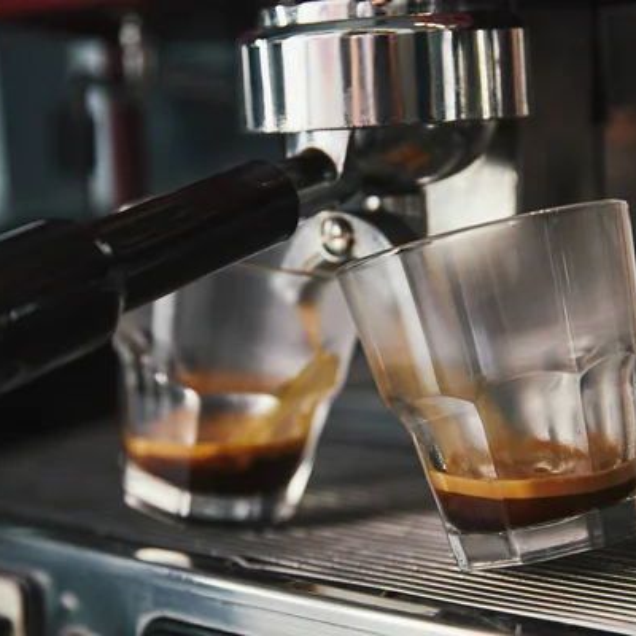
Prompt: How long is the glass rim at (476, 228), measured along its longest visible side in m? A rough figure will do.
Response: 0.07

